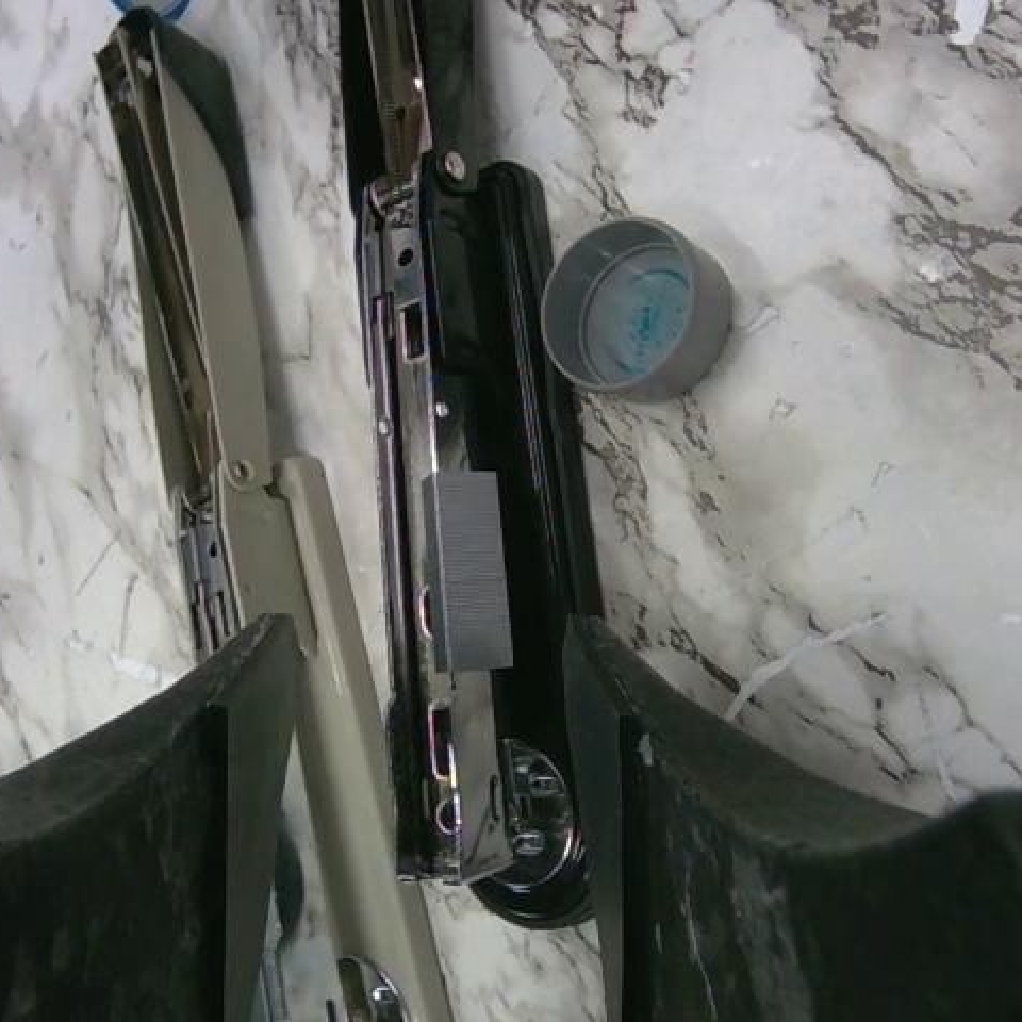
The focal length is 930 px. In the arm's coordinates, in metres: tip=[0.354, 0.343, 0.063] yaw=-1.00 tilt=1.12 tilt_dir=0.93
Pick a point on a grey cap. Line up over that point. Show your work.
Grey cap: pixel (635, 309)
Where the gripper would land: (505, 633)
Offset right in the image: about 0.017 m
Offset up in the image: about 0.063 m
Image right, in the arm's axes = (cos(yaw), sin(yaw)) = (cos(-1.00), sin(-1.00)) = (0.540, -0.841)
Image up, in the arm's axes = (-sin(yaw), cos(yaw)) = (0.841, 0.540)
Move = offset right * image right + offset up * image up = 0.017 * (0.540, -0.841) + 0.063 * (0.841, 0.540) = (0.062, 0.020) m
Target = tip + move = (0.354, 0.343) + (0.062, 0.020) = (0.416, 0.363) m
Distance to move = sqrt(0.062^2 + 0.020^2) = 0.065 m
Lined up before the move (within 0.02 m)? 0.065 >= 0.02, so no
